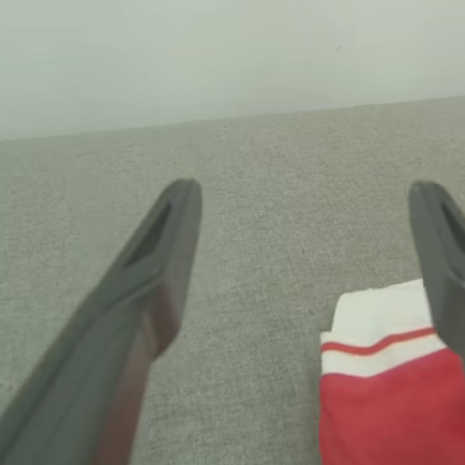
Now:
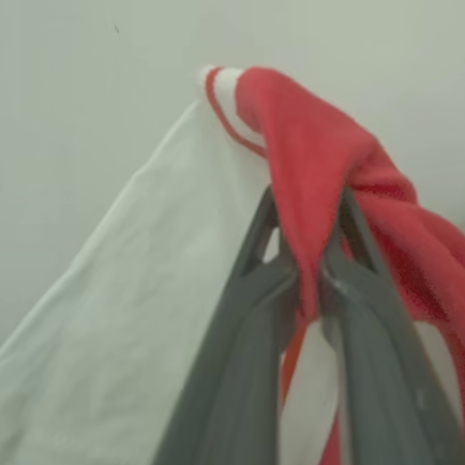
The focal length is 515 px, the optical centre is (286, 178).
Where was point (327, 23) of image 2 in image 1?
out of view
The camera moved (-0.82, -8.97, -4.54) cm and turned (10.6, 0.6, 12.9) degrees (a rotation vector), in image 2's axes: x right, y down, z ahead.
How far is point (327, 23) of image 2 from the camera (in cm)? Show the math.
In image 1: out of view, so can't triangulate
Depth ≈ 60.1 cm
